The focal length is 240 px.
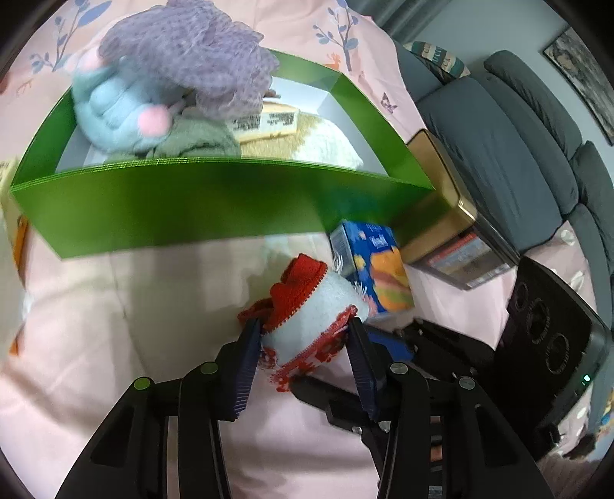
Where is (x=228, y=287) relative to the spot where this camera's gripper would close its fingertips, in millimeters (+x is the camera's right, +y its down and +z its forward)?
(-44, -20, 3)

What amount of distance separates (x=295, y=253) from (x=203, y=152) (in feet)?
0.298

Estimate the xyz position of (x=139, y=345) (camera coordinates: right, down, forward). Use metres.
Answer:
(-0.086, 0.043, 0.096)

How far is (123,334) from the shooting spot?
3.69 inches

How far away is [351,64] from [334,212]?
18.69 inches

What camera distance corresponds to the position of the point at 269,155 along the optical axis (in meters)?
0.140

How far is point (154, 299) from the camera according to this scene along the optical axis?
4.34 inches

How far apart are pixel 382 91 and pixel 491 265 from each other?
0.473 metres

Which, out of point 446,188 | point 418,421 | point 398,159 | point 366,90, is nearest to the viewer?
point 418,421

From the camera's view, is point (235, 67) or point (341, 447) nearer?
point (235, 67)

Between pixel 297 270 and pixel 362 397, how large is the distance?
0.067 m

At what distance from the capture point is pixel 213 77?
2.90 inches

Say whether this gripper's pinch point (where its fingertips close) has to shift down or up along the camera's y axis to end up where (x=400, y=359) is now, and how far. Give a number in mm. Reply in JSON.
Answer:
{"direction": "down", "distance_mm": 26}

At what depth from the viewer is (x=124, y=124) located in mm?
90

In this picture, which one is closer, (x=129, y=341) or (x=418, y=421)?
(x=418, y=421)

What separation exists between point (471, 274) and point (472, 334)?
3.30 inches

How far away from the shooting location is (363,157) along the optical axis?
0.223 meters

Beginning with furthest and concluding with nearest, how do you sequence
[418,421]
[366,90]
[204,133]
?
[366,90], [204,133], [418,421]

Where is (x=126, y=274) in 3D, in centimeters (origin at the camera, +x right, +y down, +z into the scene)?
(-10.2, 0.7, 10.7)

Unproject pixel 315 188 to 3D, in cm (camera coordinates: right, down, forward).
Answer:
(0.5, -3.8, 11.8)

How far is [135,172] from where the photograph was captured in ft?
0.222

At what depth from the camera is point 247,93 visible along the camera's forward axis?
94mm

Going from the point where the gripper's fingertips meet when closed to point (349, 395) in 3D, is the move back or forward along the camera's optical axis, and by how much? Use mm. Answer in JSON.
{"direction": "back", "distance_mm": 35}

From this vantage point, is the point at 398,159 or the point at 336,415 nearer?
the point at 336,415

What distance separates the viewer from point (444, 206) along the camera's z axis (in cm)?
15.4

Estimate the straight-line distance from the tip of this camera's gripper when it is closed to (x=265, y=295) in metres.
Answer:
0.030

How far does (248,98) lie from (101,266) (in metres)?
0.125
